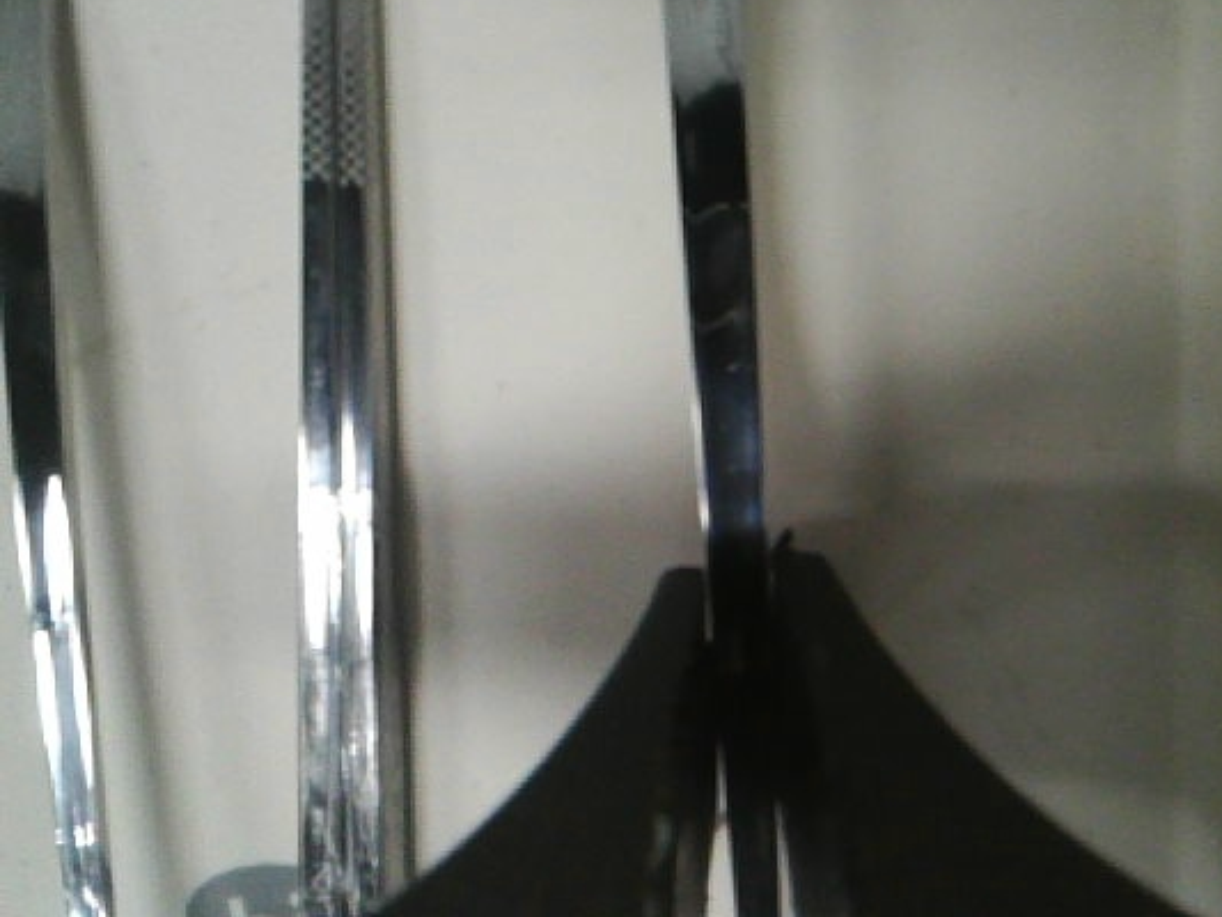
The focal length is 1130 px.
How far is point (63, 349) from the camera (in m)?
0.139
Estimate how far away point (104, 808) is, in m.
0.145
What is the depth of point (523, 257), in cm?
13.1
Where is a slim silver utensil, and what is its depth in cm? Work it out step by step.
Position in the image: (354, 743)
Edge pixels: (304, 369), (389, 368)
Span in the image = sqrt((389 - 304)^2 + (369 - 368)^2) = 85 px
True span ≈ 1.0 cm
Depth = focal length * true span / span in the image = 1130 * 1.0 / 85 = 13.3 cm
